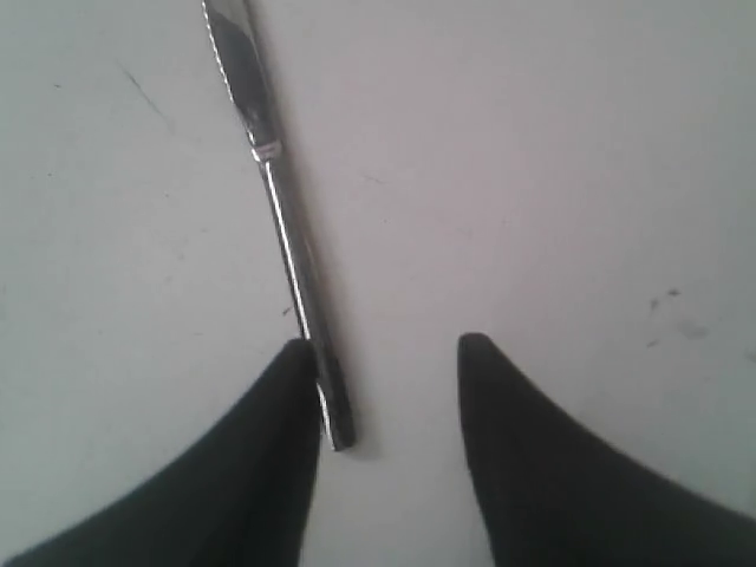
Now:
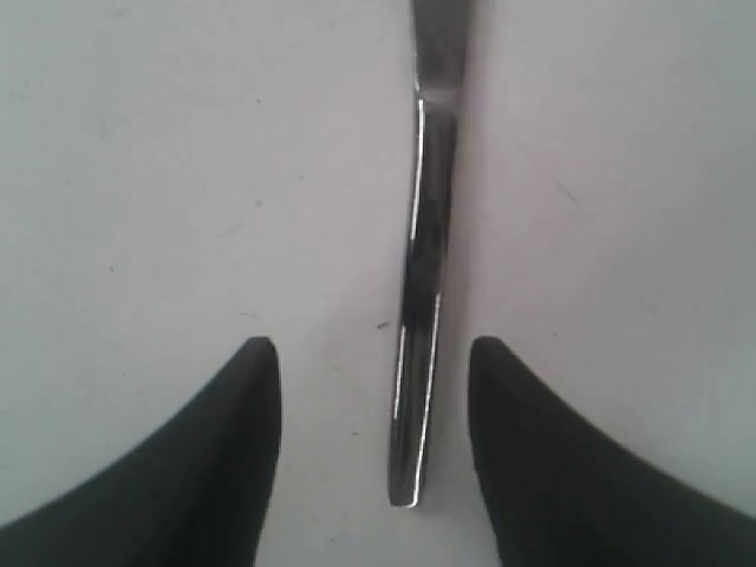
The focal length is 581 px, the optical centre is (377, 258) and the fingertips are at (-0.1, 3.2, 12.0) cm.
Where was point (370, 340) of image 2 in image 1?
[280, 325]
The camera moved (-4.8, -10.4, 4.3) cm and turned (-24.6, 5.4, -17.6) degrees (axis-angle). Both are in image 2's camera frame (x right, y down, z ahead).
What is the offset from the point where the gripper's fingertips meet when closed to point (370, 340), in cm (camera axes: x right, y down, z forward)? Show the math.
In image 1: (280, 325)
Lens distortion: small
Without the rotation = (280, 325) rotated by (24.6, -5.4, 17.6) degrees = (239, 26)
Disparity in y = 26 - 340 = -314 px
Pixels from centre = 26 - 258 = -232 px
Depth = (focal length · move down - pixels from centre · move ahead) / disparity = (581 · (-10.4) - (-232) · 4.3) / (-314) = (-6042.4 - (-997.6)) / (-314) = -5044.8 / (-314) = 16.1 cm
Right of the camera = (x - centre x) · depth / focal length = (370 - 377) · 16.1 / 581 = -0.2 cm
Down from the camera = (y - centre y) · depth / focal length = (340 - 258) · 16.1 / 581 = 2.3 cm
From the fingertips = (right, down, depth) - fingertips = (-0.2, 2.3, 16.1) - (-0.1, 3.2, 12.0) = (-0.1, -0.9, 4.1) cm
Is that point where the fingertips would close? no
